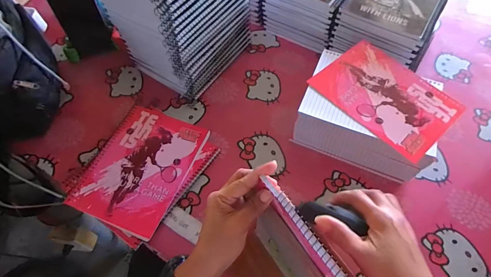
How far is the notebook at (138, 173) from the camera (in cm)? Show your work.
Endpoints: (167, 115), (105, 223)
True size ≈ 20.0 cm
Size in pixels = sqrt((167 - 105)^2 + (223 - 115)^2) = 125 px
Focal length ≈ 300 px
Depth = focal length * true size / size in pixels = 300 * 20.0 / 125 = 48.0 cm
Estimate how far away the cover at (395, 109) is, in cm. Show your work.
Endpoints: (335, 59), (440, 136)
True size ≈ 20.5 cm
Size in pixels = sqrt((440 - 335)^2 + (136 - 59)^2) = 130 px
Depth = focal length * true size / size in pixels = 300 * 20.5 / 130 = 47.3 cm
